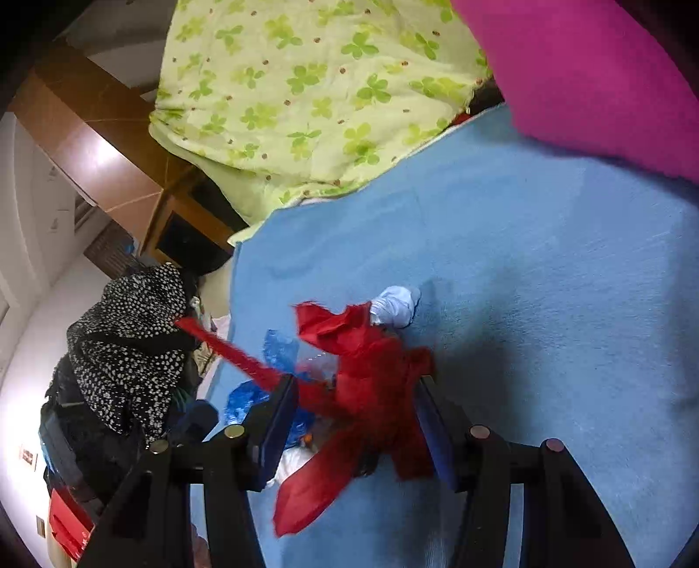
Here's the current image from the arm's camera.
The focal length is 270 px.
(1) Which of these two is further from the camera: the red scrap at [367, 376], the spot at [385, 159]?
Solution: The spot at [385, 159].
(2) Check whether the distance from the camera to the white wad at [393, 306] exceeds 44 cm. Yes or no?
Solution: No.
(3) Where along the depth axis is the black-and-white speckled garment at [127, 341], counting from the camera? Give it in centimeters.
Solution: 57.4 cm.
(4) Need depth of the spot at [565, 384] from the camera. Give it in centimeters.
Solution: 11.7 cm.
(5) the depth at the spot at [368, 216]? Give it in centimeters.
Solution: 41.4 cm.
